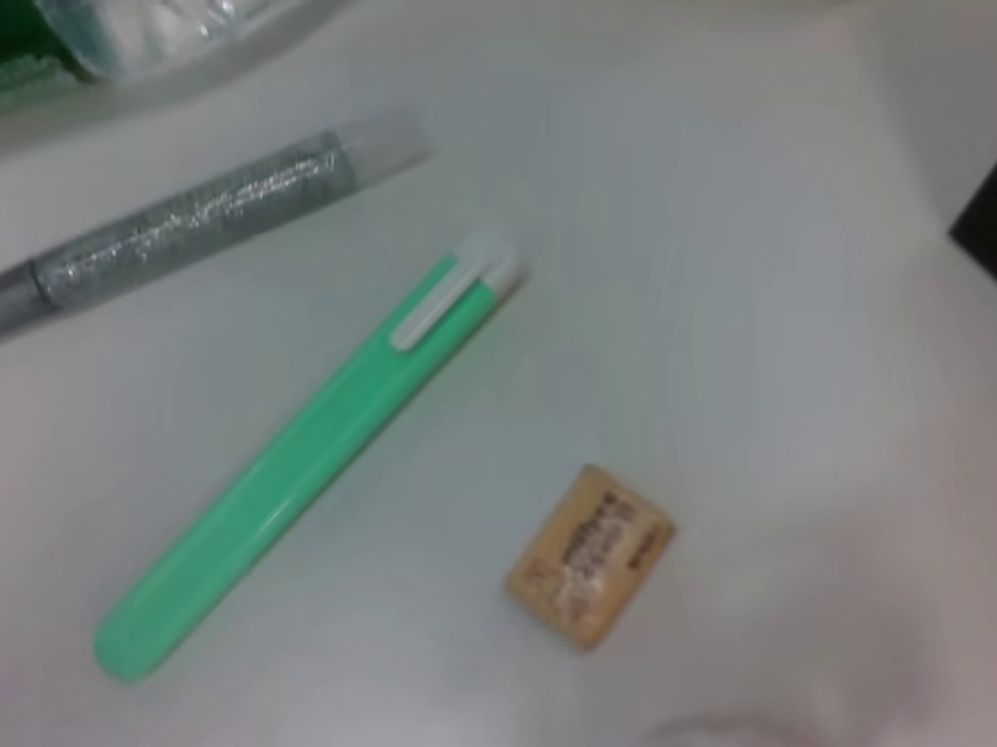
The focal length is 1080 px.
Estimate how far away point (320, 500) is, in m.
0.242
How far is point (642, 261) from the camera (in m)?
0.252
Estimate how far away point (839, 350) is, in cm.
24.0
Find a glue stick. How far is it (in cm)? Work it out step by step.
Pixel: (177, 241)
Opposite edges: (152, 203), (181, 268)
Apparent size = sqrt((181 - 152)^2 + (268 - 203)^2) = 71 px
Actual size: about 1.7 cm
Depth = focal length * actual size / apparent size = 1080 * 1.7 / 71 = 25.9 cm
